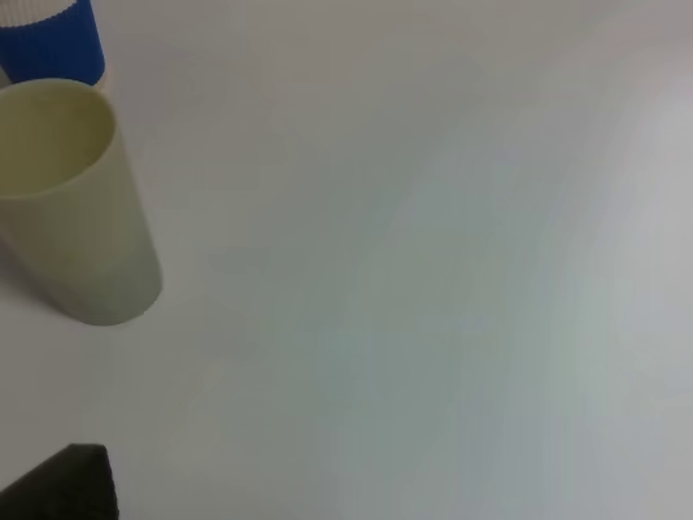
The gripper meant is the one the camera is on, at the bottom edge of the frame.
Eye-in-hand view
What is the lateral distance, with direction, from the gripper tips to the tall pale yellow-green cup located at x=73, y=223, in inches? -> 5.7 to the left
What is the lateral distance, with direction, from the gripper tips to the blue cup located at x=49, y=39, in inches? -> 8.1 to the left
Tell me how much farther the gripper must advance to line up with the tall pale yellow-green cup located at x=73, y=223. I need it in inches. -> 8.7
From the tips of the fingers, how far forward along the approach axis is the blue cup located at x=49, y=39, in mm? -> 368
